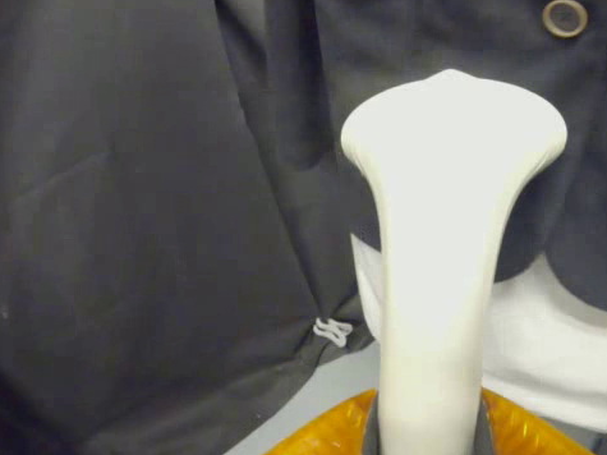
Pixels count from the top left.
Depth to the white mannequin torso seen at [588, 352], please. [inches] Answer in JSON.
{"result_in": 8.5}

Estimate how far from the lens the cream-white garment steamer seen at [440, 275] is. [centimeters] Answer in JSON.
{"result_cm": 12.5}

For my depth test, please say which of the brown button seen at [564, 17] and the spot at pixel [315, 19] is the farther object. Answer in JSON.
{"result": "spot at pixel [315, 19]"}

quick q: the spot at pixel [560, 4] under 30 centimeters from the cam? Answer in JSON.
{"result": true}

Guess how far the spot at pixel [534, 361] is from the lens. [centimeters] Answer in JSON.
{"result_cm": 24.9}

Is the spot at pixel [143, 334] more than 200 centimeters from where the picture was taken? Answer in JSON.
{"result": false}

